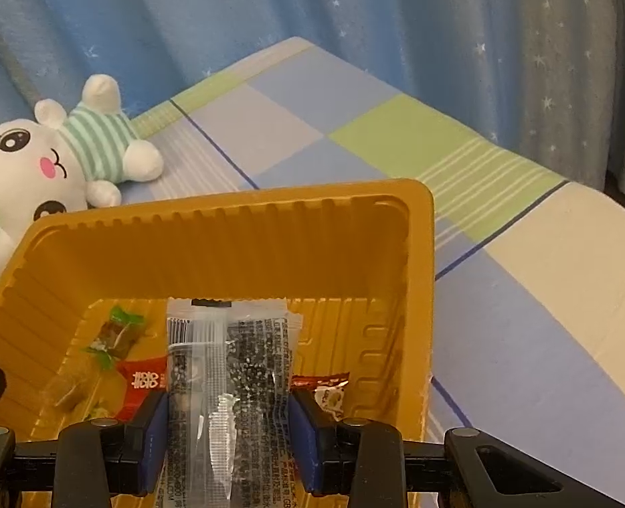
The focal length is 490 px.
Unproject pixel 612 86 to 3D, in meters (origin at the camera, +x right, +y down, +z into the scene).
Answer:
(0.734, -0.401, 0.998)

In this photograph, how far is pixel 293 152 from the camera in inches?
16.31

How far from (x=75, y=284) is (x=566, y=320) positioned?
32.5 cm

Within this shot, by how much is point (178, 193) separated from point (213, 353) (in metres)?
0.303

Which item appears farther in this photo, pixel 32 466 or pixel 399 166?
pixel 399 166

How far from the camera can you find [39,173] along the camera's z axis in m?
0.373

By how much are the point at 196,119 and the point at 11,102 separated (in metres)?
0.237

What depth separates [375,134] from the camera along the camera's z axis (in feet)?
1.315

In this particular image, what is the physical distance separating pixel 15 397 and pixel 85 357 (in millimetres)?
58

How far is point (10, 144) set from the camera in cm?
36.4

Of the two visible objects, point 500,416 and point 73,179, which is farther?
point 73,179

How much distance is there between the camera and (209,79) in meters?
0.567

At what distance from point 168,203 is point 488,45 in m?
0.673

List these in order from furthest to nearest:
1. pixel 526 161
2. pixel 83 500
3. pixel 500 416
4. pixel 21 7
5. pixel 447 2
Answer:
pixel 447 2, pixel 21 7, pixel 526 161, pixel 500 416, pixel 83 500

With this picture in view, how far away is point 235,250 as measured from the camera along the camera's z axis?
29.3 centimetres

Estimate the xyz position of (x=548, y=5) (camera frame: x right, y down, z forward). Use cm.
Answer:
(53.4, -53.5, 91.1)

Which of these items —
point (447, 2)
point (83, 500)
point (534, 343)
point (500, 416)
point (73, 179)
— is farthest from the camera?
point (447, 2)

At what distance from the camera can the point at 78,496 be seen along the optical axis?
0.062 m

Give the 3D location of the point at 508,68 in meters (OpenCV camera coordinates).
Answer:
(0.443, -0.405, 0.997)

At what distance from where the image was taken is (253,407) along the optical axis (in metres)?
0.137

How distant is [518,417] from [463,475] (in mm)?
173

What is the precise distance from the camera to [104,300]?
345 mm

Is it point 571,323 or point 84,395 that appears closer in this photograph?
point 571,323
